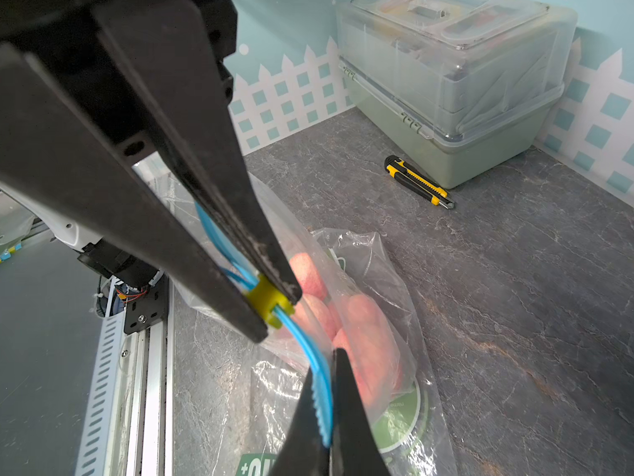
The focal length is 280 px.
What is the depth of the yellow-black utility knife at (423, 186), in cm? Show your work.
Real size ≈ 15.6 cm
Edges: (385, 160), (453, 207)
Size in pixels = √((453 − 385)² + (207 − 160)²) = 83 px
Depth = focal length × real size ÷ size in pixels = 280 × 15.6 ÷ 83 = 52.6 cm
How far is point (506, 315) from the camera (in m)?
0.364
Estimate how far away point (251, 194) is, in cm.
8.8
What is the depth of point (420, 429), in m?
0.308
